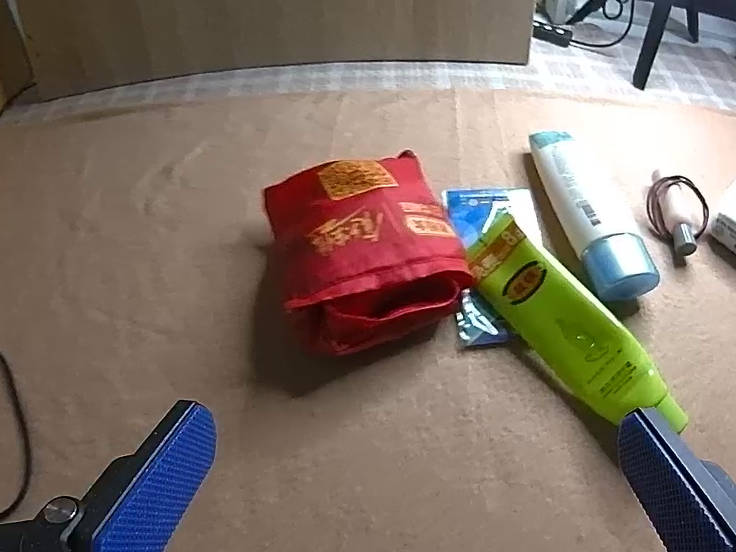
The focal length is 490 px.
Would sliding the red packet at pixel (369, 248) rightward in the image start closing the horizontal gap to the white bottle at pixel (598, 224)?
yes

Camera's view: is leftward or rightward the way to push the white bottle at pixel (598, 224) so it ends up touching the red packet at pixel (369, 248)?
leftward

